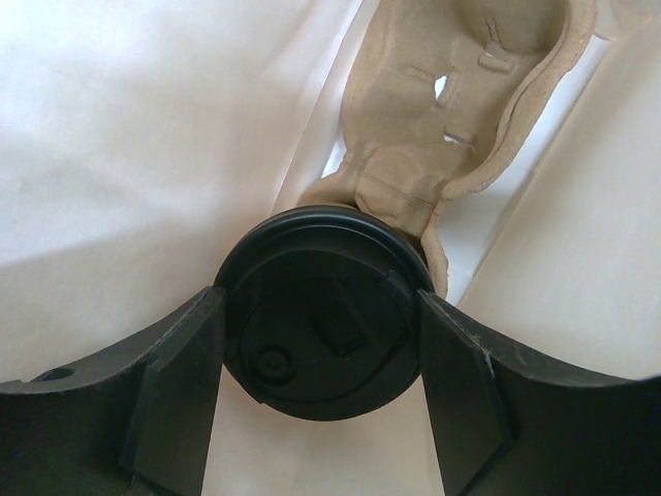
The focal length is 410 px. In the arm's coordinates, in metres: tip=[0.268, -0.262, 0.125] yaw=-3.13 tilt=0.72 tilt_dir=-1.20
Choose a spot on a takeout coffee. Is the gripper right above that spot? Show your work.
Takeout coffee: pixel (310, 346)
Spot straight below the gripper: (322, 299)
Offset right in the picture ≈ -0.001 m
Offset up in the picture ≈ -0.013 m
Picture right, in the arm's axes = (cos(yaw), sin(yaw)) = (cos(-3.13), sin(-3.13)) = (-1.000, -0.012)
Picture up, in the arm's axes = (-sin(yaw), cos(yaw)) = (0.012, -1.000)
Move = offset right × picture right + offset up × picture up = -0.001 × (-1.000, -0.012) + (-0.013) × (0.012, -1.000) = (0.001, 0.013) m
Target = tip + move = (0.268, -0.262) + (0.001, 0.013) = (0.269, -0.249) m
Length of the move = √(0.001² + 0.013²) = 0.013 m
Lined up (within 0.02 m)? 0.013 < 0.02, so yes
